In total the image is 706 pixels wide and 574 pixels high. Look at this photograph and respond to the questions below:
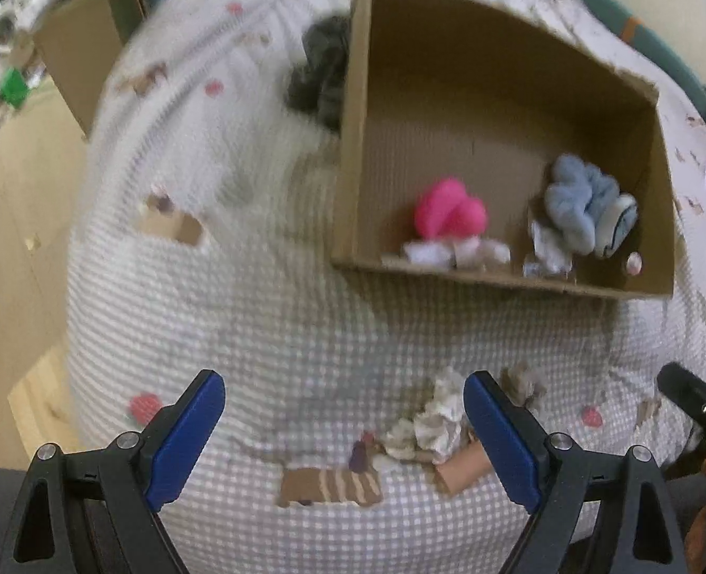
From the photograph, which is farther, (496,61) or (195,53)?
(195,53)

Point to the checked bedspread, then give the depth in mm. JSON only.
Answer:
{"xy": [253, 324], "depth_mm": 191}

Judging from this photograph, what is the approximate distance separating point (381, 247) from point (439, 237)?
4.2 cm

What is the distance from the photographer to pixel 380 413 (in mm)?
191

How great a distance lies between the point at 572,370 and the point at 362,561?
0.694 ft

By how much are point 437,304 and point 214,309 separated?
0.144 m

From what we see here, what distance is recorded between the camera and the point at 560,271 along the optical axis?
0.798ft

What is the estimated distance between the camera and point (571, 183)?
0.231 m

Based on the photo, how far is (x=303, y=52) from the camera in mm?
306

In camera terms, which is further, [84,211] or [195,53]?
[195,53]

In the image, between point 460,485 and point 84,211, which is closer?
point 460,485

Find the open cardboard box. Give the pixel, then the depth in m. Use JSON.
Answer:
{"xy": [348, 176], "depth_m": 0.134}

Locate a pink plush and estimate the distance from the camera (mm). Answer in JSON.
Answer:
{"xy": [448, 213], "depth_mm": 208}

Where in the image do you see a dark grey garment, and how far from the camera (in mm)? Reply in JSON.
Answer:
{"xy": [322, 66], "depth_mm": 237}

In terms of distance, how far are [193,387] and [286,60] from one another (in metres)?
0.350

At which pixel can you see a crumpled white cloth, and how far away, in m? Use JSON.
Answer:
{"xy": [435, 421], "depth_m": 0.168}

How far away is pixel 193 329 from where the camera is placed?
7.46 inches

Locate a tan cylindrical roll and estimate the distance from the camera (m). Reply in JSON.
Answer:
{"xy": [461, 469], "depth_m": 0.172}

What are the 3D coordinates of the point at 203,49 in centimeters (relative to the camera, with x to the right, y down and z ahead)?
(-17.8, -28.5, 28.2)

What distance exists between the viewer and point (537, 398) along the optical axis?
20.1 cm

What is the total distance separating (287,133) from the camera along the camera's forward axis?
0.257 meters

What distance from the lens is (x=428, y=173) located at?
0.238 metres

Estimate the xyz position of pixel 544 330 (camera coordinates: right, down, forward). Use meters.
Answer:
(0.148, 0.034, 0.218)
